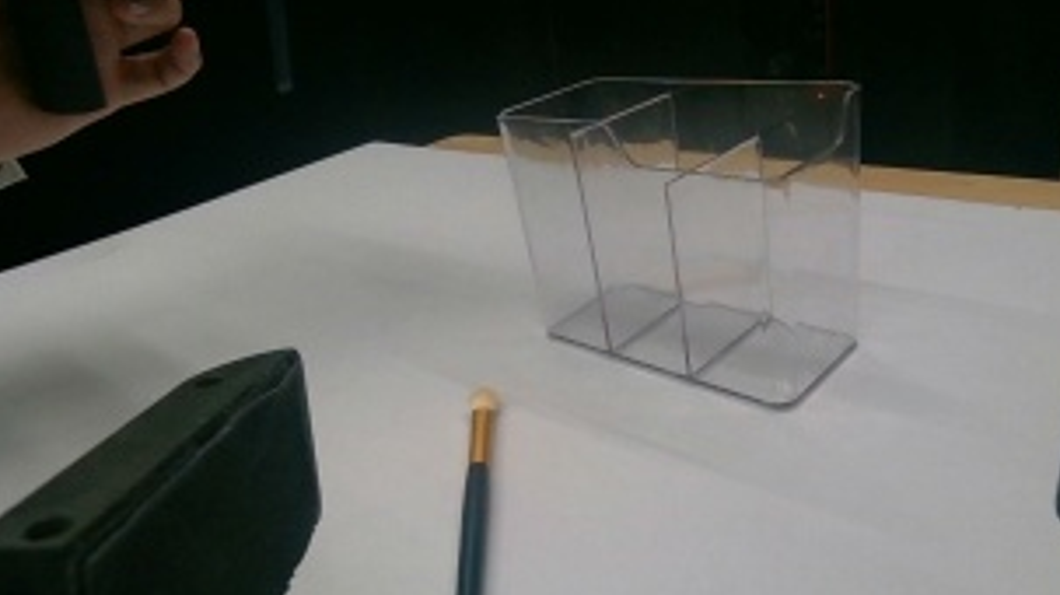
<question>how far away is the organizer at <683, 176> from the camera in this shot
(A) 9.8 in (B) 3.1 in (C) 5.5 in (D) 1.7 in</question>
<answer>(A) 9.8 in</answer>
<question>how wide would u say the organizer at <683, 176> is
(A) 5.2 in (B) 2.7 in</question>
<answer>(A) 5.2 in</answer>
